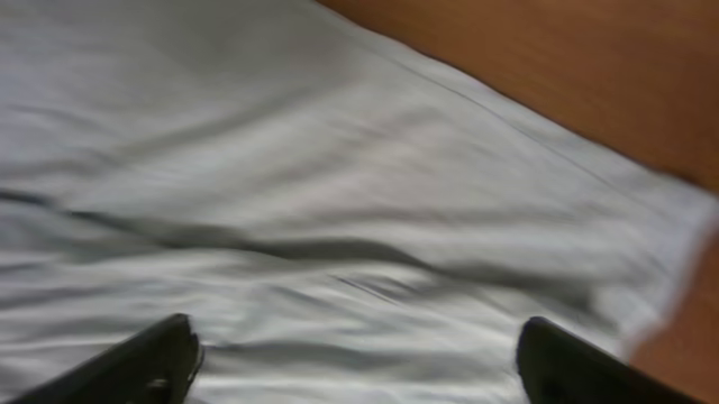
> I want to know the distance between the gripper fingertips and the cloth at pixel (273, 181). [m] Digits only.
0.133
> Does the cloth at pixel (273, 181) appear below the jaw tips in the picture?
no
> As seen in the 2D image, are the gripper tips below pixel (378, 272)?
yes
